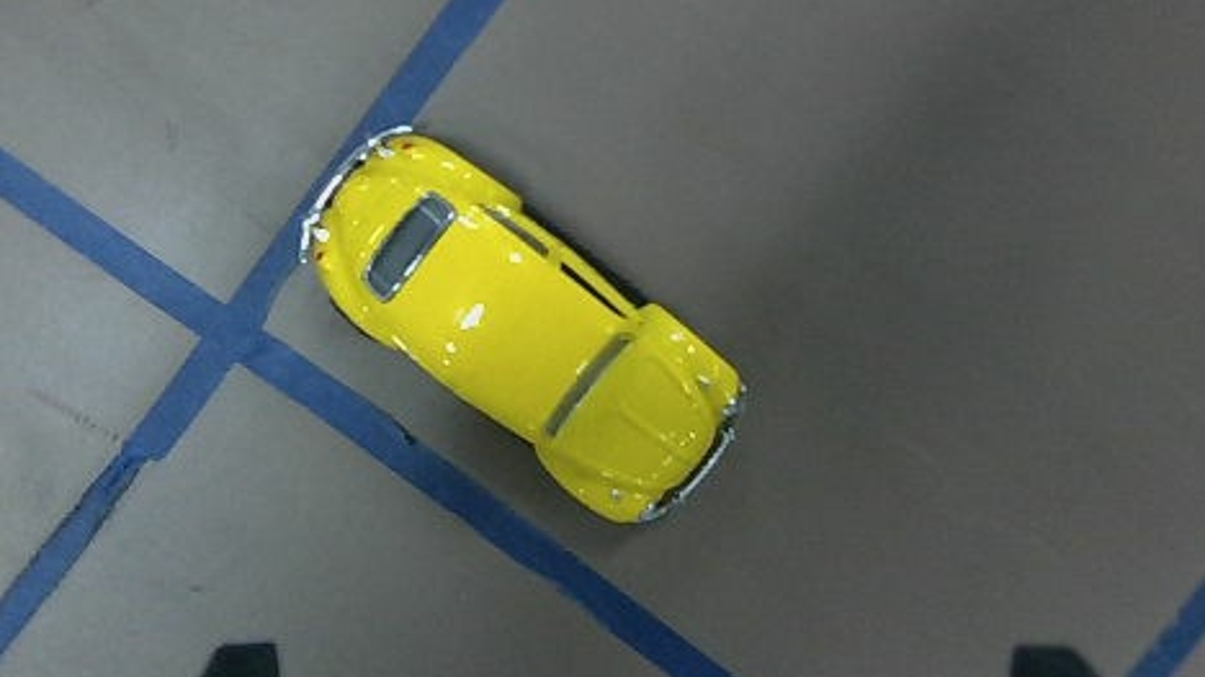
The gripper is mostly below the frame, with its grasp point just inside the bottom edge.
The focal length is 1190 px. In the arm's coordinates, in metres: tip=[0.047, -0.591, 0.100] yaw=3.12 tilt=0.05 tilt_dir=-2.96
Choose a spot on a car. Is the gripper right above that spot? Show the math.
Car: pixel (534, 356)
Going straight down, the gripper lands at: (585, 477)
Offset right in the image ≈ -0.010 m
Offset up in the image ≈ 0.027 m
Image right, in the arm's axes = (cos(yaw), sin(yaw)) = (cos(3.12), sin(3.12)) = (-1.000, 0.022)
Image up, in the arm's axes = (-sin(yaw), cos(yaw)) = (-0.022, -1.000)
Move = offset right × image right + offset up × image up = -0.010 × (-1.000, 0.022) + 0.027 × (-0.022, -1.000) = (0.009, -0.027) m
New position = tip + move = (0.047, -0.591) + (0.009, -0.027) = (0.056, -0.618) m
Length of the move = √(0.009² + (-0.027)²) = 0.028 m
Lined up (within 0.02 m)? 0.028 ≥ 0.02, so no
